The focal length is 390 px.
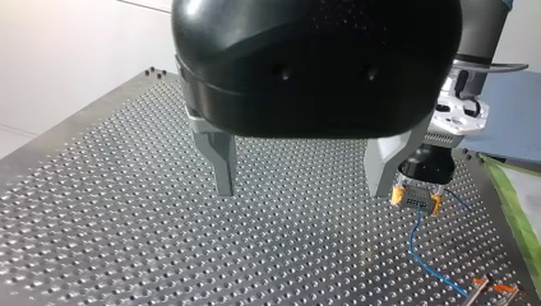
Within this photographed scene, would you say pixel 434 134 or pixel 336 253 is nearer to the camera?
pixel 434 134

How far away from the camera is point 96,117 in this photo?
70.5 cm

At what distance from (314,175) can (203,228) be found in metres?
0.246

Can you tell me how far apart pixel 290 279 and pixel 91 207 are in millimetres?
278

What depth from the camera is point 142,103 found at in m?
0.784

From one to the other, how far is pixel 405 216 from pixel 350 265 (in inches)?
6.81

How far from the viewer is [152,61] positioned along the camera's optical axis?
4.808ft

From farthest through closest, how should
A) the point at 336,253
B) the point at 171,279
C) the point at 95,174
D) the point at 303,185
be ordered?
1. the point at 303,185
2. the point at 95,174
3. the point at 336,253
4. the point at 171,279

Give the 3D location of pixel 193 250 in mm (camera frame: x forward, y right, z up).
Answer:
(486, -102, -107)

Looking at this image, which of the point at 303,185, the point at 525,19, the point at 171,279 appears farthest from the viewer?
the point at 525,19

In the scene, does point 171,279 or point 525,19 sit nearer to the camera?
point 171,279

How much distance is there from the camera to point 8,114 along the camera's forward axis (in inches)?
67.90

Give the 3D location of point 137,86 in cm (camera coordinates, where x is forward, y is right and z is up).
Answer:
(84.7, -30.0, 17.2)

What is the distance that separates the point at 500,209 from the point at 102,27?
1399 millimetres

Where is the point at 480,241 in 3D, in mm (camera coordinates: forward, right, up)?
(621, 328, -122)

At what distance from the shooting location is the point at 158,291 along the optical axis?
428mm

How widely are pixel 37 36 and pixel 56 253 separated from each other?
1385 mm

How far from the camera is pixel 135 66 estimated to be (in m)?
1.490

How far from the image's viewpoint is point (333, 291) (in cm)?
47.8

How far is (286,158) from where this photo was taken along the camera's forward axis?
721 millimetres

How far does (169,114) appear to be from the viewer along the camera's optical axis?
0.773 m

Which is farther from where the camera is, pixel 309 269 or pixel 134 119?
pixel 134 119

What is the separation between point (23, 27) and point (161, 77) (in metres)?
0.963
